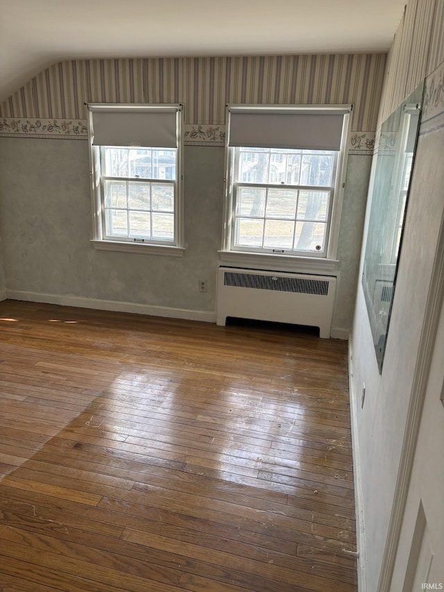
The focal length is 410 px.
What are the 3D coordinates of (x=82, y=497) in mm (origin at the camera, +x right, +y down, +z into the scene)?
(-692, 1004, 2057)

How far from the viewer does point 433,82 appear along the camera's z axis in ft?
4.57

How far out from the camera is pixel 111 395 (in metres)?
2.98

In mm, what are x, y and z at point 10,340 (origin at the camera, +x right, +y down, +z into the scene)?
(-1971, 414, 3859)

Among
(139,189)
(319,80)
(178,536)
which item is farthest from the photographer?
(139,189)

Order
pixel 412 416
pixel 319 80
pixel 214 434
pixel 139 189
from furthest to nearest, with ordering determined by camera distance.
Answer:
1. pixel 139 189
2. pixel 319 80
3. pixel 214 434
4. pixel 412 416

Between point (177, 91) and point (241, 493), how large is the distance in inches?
138

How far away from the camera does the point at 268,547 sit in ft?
6.00

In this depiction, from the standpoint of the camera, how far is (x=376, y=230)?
100 inches

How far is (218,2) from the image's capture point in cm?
255

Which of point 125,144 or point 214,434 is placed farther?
point 125,144

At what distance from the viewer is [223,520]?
1960 millimetres

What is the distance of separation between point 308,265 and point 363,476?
2.35m

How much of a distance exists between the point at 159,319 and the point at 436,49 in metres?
3.55

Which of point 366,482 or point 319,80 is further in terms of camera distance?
point 319,80

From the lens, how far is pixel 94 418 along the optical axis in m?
2.70

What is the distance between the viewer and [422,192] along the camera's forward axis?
1.37 m

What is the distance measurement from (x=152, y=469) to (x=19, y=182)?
12.1 ft

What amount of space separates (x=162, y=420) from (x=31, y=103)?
3626 millimetres

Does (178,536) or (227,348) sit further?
(227,348)

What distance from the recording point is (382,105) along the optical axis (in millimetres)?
3312

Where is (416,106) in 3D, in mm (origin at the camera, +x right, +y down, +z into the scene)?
(759, -739, 1613)

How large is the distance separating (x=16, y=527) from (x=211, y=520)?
2.91 ft
